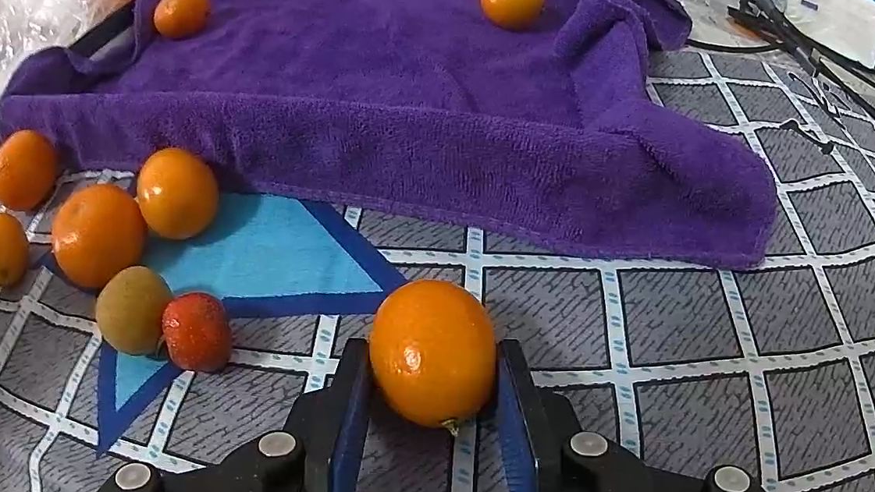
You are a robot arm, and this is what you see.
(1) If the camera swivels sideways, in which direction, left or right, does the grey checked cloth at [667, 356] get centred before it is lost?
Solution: right
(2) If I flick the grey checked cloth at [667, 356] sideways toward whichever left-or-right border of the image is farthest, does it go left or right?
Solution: left
